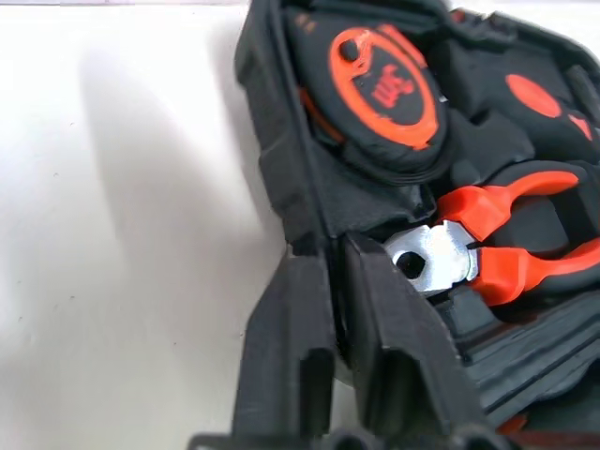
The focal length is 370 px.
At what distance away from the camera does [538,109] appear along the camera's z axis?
153mm

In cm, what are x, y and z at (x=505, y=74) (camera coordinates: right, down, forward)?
(8.9, -6.6, 15.8)

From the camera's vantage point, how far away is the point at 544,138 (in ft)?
0.50

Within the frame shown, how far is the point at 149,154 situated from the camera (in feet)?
0.37

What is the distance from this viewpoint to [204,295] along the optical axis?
0.11 meters

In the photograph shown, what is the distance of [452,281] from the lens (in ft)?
0.35

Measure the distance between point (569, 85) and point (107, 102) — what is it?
8.35 inches

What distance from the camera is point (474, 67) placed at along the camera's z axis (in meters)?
0.15

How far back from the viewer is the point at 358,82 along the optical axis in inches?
4.39

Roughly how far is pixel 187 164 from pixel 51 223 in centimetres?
4.1

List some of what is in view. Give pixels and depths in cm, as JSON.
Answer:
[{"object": "black tool case", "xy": [281, 179], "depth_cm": 10.3}, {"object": "round tape measure", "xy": [386, 90], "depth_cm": 11.6}]

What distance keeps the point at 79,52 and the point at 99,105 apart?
1.6 centimetres

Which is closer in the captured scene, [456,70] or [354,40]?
[354,40]

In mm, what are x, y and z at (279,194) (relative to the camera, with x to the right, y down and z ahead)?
(-6, -9, 105)

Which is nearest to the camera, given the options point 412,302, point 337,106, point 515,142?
point 412,302

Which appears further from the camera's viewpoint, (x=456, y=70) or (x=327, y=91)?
(x=456, y=70)

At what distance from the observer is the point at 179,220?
111mm
